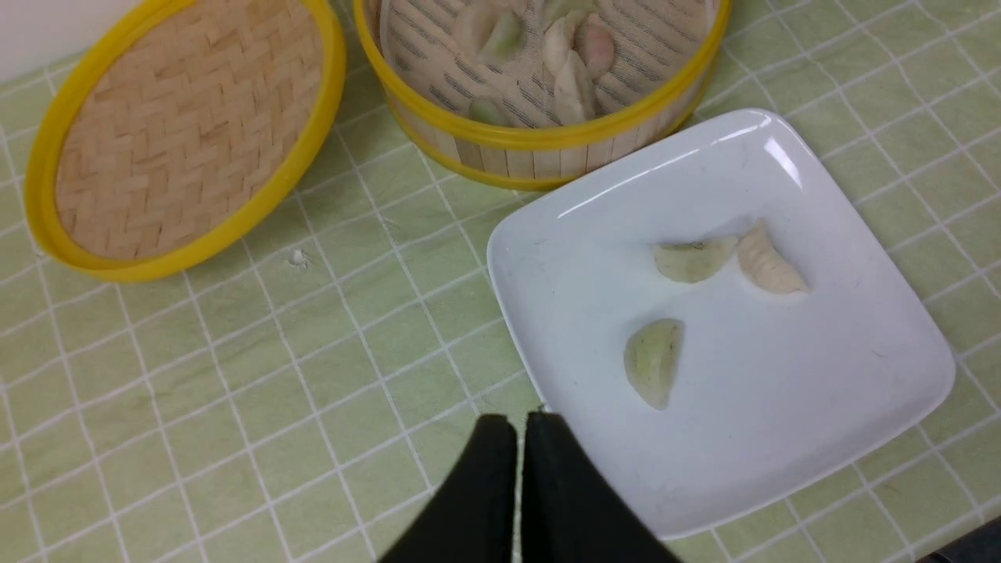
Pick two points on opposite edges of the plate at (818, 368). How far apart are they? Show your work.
True size ≈ 23.7 cm
Edges: (630, 155), (804, 485)
Apparent size = √((804 − 630)² + (485 − 155)²) = 373 px
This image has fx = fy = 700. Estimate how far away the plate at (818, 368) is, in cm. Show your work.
Distance from the camera = focal length × true size ÷ apparent size = 700 × 23.7 ÷ 373 = 44.5 cm
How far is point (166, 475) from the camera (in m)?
0.460
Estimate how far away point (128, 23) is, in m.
0.557
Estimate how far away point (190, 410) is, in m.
0.474
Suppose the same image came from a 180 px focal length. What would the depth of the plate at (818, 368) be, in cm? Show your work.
Distance from the camera = focal length × true size ÷ apparent size = 180 × 23.7 ÷ 373 = 11.4 cm
